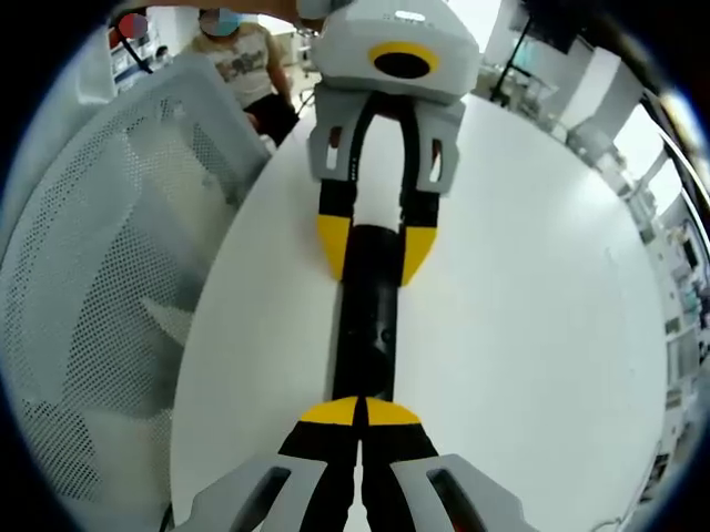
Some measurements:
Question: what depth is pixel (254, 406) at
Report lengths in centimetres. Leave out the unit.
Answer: 12.8

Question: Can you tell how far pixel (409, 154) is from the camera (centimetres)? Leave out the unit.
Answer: 12.7

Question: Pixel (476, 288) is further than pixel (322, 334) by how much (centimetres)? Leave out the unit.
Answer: 2.6

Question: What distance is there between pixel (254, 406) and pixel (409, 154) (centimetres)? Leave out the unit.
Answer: 18.9

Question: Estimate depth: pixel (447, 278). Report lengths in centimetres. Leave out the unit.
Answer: 18.0

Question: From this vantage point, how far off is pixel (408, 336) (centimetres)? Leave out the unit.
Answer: 15.9

